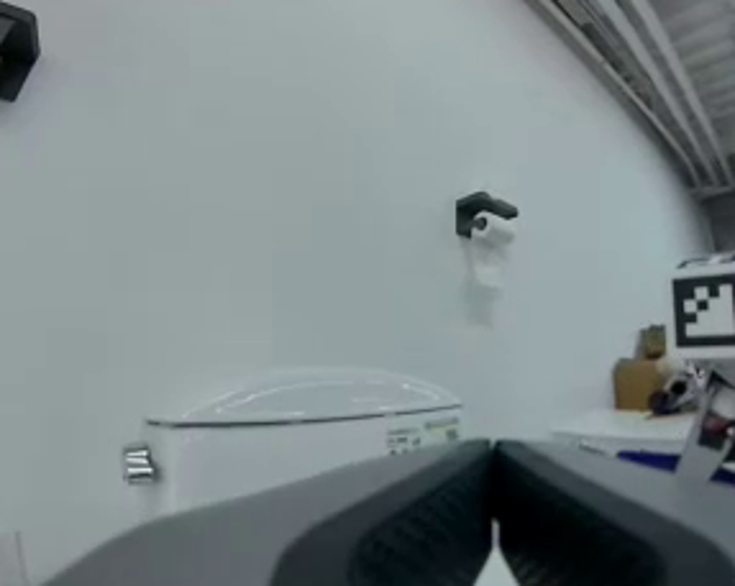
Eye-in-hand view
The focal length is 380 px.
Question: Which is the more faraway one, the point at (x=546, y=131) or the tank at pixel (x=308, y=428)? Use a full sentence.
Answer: Looking at the point at (x=546, y=131) and the tank at pixel (x=308, y=428), the one further back is the point at (x=546, y=131).

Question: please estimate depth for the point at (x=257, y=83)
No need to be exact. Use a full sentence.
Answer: The z-distance from the camera to the point at (x=257, y=83) is 0.8 meters.

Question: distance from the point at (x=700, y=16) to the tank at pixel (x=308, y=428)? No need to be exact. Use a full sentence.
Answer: The vector from the point at (x=700, y=16) to the tank at pixel (x=308, y=428) has a length of 3.3 meters.

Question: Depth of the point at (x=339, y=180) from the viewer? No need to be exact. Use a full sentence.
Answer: Along the camera's viewing axis, the point at (x=339, y=180) is 0.8 meters out.

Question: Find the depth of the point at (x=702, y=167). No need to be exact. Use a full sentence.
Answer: Along the camera's viewing axis, the point at (x=702, y=167) is 2.9 meters out.

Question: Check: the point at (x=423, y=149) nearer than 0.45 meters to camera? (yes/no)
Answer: No

